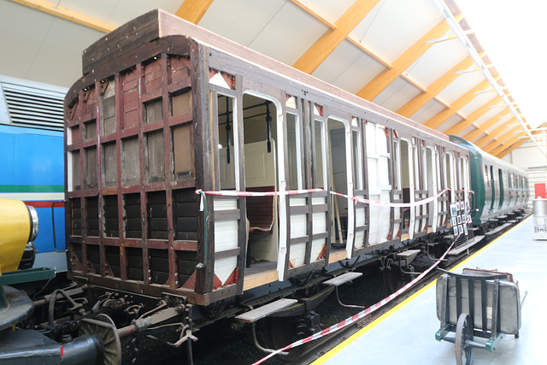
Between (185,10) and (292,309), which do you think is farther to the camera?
(185,10)

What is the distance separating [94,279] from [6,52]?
5.85 metres

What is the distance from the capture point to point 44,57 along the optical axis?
8.04 metres

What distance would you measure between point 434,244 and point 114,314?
7.92 meters

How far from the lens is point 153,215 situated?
3.53 m

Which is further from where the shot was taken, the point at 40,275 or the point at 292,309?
the point at 292,309

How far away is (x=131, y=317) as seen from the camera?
12.2 feet

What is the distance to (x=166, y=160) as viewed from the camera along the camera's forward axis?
3.38 metres

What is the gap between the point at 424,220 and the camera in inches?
302

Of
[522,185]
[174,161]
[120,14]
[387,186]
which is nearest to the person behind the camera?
[174,161]

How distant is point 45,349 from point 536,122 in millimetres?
25650

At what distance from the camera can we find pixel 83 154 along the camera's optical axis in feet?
14.0

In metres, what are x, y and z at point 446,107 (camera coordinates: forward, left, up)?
(21.22, -9.38, 4.08)

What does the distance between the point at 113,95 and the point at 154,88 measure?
72cm

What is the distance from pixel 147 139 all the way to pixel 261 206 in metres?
1.84

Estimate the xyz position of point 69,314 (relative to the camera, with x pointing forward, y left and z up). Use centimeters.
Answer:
(400, 208, -135)

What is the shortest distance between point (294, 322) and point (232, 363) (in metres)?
0.81

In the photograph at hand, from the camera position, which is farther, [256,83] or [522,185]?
[522,185]

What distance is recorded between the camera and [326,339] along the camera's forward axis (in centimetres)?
438

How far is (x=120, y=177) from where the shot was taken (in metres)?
3.77

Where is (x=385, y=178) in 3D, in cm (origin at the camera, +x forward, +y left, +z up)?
(615, -177, 7)

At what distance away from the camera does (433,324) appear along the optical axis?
4.06 m

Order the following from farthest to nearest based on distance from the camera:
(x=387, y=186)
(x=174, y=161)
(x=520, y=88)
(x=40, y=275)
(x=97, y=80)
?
(x=520, y=88)
(x=387, y=186)
(x=97, y=80)
(x=174, y=161)
(x=40, y=275)
